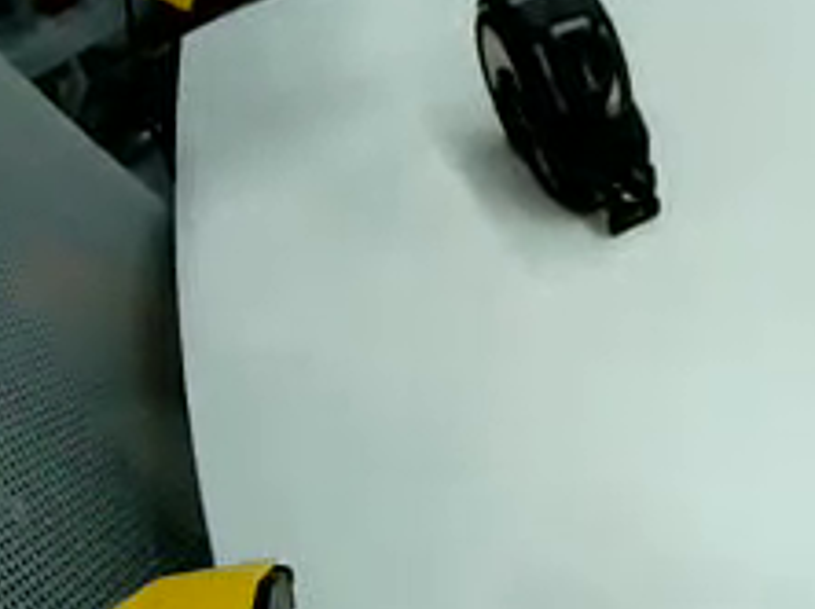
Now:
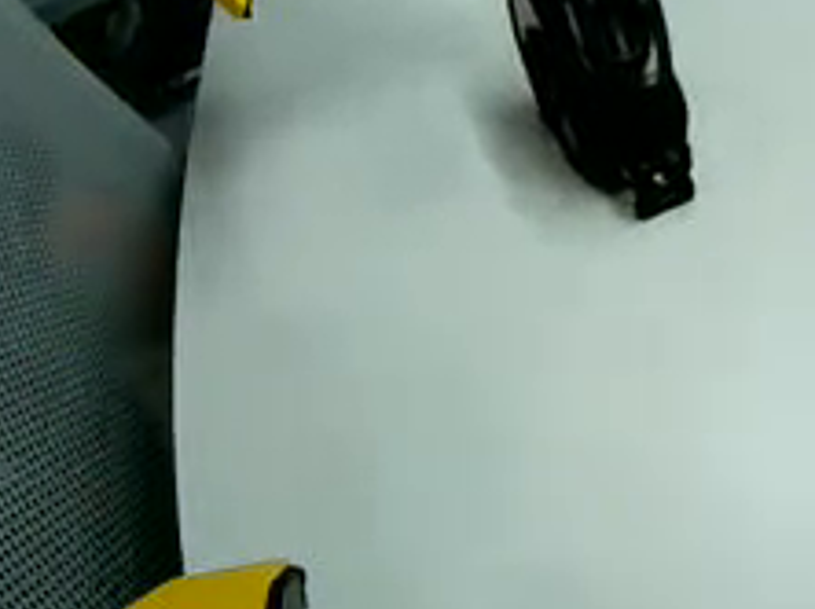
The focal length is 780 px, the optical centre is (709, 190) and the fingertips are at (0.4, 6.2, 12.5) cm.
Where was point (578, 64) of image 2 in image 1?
[551, 100]
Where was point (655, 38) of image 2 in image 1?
[617, 71]
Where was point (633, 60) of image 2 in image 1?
[598, 92]
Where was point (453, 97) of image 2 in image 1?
[425, 133]
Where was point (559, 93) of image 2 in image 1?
[531, 127]
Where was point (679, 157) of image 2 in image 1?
[645, 177]
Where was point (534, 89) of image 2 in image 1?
[503, 124]
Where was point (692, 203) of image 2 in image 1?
[659, 218]
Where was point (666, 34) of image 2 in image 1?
[625, 67]
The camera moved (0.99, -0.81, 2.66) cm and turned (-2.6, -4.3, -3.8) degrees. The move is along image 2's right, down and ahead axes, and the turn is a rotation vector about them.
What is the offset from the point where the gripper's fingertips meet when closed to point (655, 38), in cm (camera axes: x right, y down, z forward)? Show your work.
In image 1: (617, 71)
Lens distortion: small
Corrected for the turn = (617, 71) rotated by (2.6, 4.3, 3.8) degrees = (685, 31)
Shift in x = 685 − 655 = 30 px
Pixels from centre = 685 − 709 = -24 px
Depth = (focal length × move right − pixels from centre × move ahead) ÷ shift = (780 × 0.99 − (-24) × 2.66) ÷ 30 = (772.2 − (-63.84)) ÷ 30 = 836.04 ÷ 30 = 27.9 cm
Right of the camera = (x − centre x) × depth ÷ focal length = (655 − 709) × 27.9 ÷ 780 = -1.9 cm
Down from the camera = (y − centre y) × depth ÷ focal length = (38 − 190) × 27.9 ÷ 780 = -5.4 cm
From the fingertips = (right, down, depth) − fingertips = (-1.9, -5.4, 27.9) − (0.4, 6.2, 12.5) = (-2.3, -11.6, 15.4) cm
Would closing now pinch that exact spot? no
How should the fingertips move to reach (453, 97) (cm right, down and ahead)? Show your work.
In image 1: (425, 133)
Lens distortion: small
Corrected for the turn = (425, 133) rotated by (2.6, 4.3, 3.8) degrees = (494, 83)
Shift in x = 494 − 453 = 41 px
Pixels from centre = 494 − 709 = -215 px
Depth = (focal length × move right − pixels from centre × move ahead) ÷ shift = (780 × 0.99 − (-215) × 2.66) ÷ 41 = (772.2 − (-571.9)) ÷ 41 = 1344.1 ÷ 41 = 32.8 cm
Right of the camera ≈ -11.2 cm
Down from the camera ≈ -4.1 cm
From the fingertips = (right, down, depth) − fingertips = (-11.2, -4.1, 32.8) − (0.4, 6.2, 12.5) = (-11.6, -10.3, 20.3) cm
Would closing now pinch that exact spot? no
